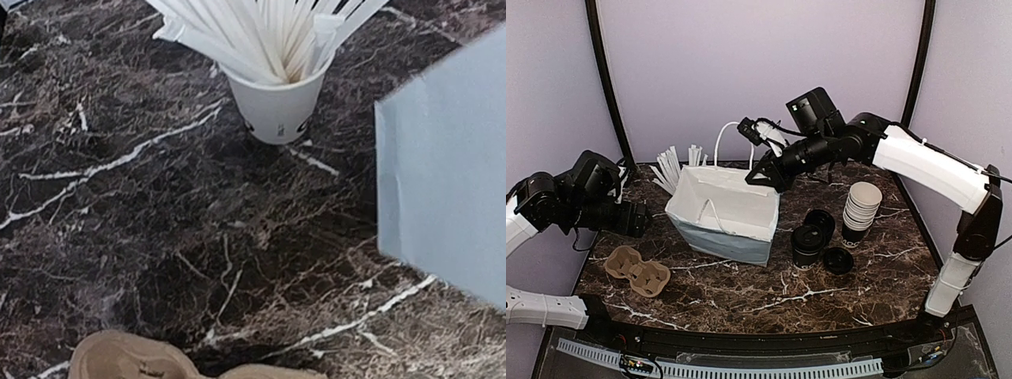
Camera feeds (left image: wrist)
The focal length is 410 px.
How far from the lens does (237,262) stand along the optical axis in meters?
0.34

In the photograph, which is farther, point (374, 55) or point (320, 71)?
point (374, 55)

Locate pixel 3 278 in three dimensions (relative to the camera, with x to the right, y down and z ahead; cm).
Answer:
(-25.3, 8.5, 35.5)

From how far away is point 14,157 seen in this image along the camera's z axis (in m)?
0.40

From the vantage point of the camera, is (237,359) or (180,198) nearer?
(237,359)

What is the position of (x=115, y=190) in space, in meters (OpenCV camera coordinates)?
(-0.131, 0.000, 0.377)

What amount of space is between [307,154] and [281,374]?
19.7 centimetres

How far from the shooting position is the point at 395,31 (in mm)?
424

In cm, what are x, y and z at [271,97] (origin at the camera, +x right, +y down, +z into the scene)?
(1.3, -6.6, 29.2)

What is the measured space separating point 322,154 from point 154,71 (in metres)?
0.20

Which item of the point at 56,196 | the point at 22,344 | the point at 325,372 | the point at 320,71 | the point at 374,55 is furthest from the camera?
the point at 374,55

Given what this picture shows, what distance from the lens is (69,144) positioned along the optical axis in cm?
40.2

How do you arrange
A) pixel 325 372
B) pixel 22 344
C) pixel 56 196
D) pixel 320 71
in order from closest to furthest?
pixel 320 71
pixel 325 372
pixel 22 344
pixel 56 196

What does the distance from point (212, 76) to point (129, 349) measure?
276 millimetres

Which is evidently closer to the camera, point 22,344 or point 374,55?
point 22,344

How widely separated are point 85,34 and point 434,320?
49.5cm

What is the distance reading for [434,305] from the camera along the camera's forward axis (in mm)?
316

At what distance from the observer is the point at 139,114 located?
40.6cm

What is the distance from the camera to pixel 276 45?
11.14 inches

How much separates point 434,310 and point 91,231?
31.6cm

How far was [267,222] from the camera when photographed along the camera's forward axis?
35.5 cm

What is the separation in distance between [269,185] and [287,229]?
0.04 m

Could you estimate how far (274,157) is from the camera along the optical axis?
1.234ft
